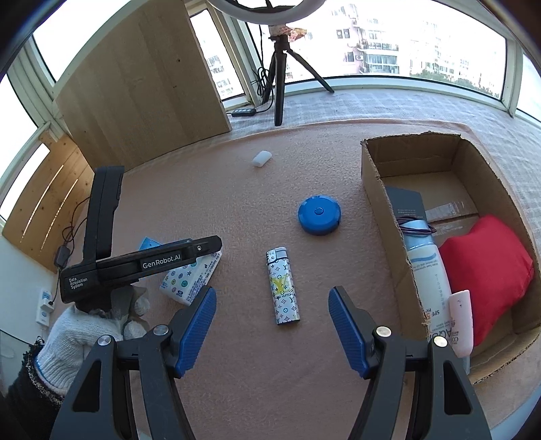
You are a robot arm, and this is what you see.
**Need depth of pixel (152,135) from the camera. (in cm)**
43.2 centimetres

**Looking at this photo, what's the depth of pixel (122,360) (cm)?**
5.4 centimetres

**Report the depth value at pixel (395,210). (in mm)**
207 millimetres

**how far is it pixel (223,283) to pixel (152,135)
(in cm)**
44.6 centimetres

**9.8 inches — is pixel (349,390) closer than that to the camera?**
yes

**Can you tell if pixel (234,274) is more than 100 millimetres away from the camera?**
yes

